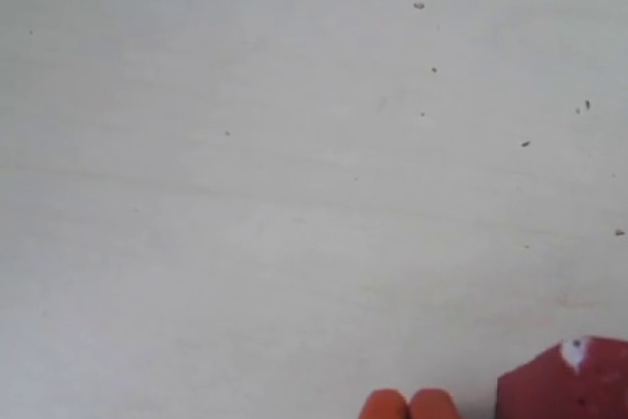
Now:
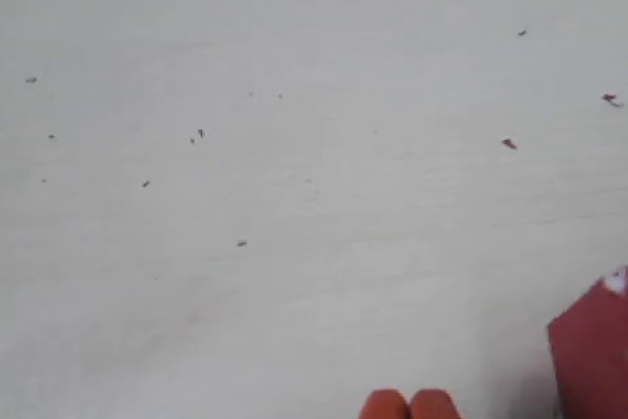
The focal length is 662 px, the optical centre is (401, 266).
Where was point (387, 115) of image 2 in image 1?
out of view
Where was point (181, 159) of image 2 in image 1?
[573, 126]
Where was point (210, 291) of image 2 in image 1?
[589, 277]
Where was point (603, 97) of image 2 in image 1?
out of view
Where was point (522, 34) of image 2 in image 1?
out of view
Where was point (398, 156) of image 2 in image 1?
out of view
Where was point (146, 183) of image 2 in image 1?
[532, 142]
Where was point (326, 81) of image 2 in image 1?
out of view
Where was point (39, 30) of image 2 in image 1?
out of view
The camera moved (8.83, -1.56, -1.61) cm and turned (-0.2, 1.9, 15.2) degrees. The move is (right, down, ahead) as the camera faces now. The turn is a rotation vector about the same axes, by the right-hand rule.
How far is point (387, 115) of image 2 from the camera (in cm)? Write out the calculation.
Match in image 1: out of view, so can't triangulate
Depth by eye ≈ 19.3 cm
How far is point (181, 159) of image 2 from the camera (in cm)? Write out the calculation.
Match in image 1: (573, 126)
Lens distortion: small
Without the rotation = (573, 126) rotated by (0.2, -1.9, -15.2) degrees = (508, 88)
Parallax in x = 508 - 181 = 327 px
Pixels from centre = 508 - 401 = 107 px
Depth = (focal length · move right - pixels from centre · move ahead) / parallax = (662 · 8.83 - 107 · (-1.61)) / 327 = (5845.46 - (-172.27)) / 327 = 6017.73 / 327 = 18.4 cm
